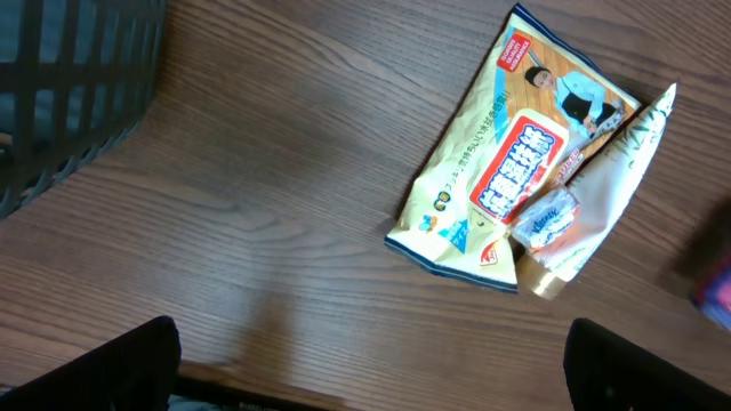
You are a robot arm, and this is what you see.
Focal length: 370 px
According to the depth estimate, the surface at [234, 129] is 31.5 cm from the camera.
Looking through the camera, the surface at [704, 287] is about 36.6 cm away.
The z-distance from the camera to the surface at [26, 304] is 34.6 cm.
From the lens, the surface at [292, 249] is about 35.6 cm away.
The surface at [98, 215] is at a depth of 32.6 cm.
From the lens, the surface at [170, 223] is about 33.5 cm away.
